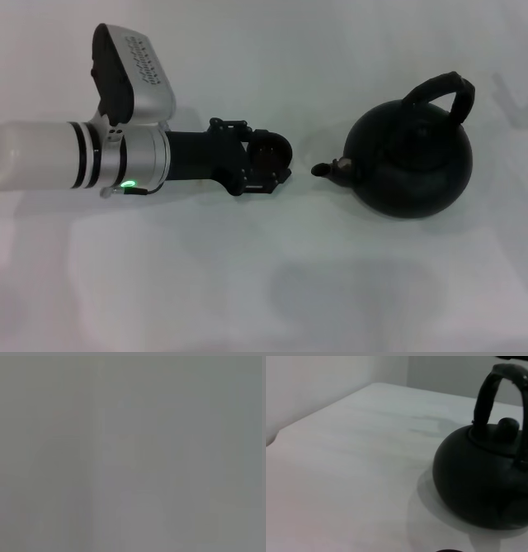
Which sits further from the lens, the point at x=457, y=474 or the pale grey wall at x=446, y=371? pale grey wall at x=446, y=371
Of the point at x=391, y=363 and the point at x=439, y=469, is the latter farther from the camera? No.
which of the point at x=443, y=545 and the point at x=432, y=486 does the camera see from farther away point at x=432, y=486
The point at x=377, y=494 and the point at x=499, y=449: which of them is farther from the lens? point at x=377, y=494
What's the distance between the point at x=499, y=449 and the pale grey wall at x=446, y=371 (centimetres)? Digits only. 63.0
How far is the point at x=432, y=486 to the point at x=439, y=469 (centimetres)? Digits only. 6.3
